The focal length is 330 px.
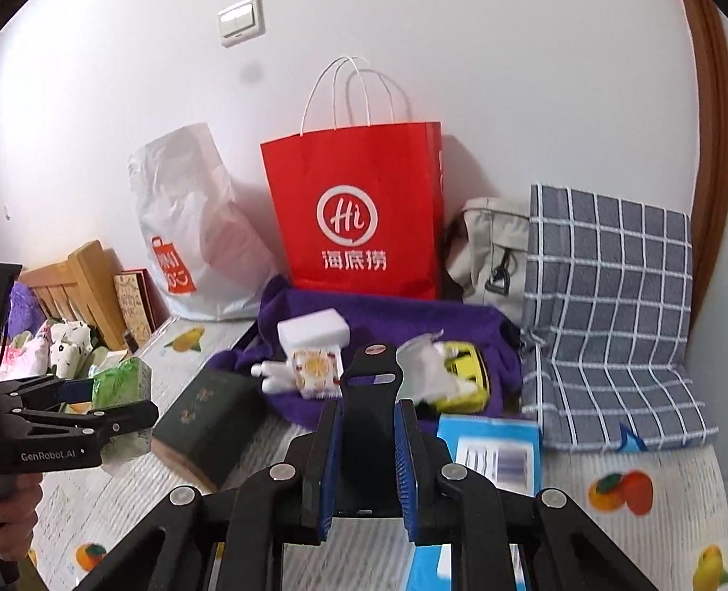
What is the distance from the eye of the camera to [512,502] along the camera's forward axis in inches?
2.38

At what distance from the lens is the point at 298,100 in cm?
46.7

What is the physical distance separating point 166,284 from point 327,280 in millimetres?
288

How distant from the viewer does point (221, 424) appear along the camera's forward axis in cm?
27.6

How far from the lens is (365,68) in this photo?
41.7cm

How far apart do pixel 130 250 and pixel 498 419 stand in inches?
38.15

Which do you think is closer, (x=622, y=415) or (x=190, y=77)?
(x=622, y=415)

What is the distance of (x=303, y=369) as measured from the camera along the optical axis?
35.6 centimetres

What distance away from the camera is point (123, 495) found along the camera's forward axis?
24.7 cm

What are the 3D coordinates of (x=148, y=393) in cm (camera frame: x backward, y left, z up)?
(-19.0, 15.4, -6.6)

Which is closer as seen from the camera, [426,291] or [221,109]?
[426,291]

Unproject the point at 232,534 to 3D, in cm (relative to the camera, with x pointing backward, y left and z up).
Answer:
(-4.7, 2.6, -4.5)

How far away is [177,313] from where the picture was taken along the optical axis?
554mm

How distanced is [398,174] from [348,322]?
0.721 feet

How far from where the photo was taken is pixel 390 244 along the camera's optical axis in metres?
0.433

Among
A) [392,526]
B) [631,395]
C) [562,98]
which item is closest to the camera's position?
[392,526]

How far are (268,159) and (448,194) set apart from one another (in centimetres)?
27.4

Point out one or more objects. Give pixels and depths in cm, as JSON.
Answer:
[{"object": "dark green box", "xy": [207, 427], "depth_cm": 26.6}]
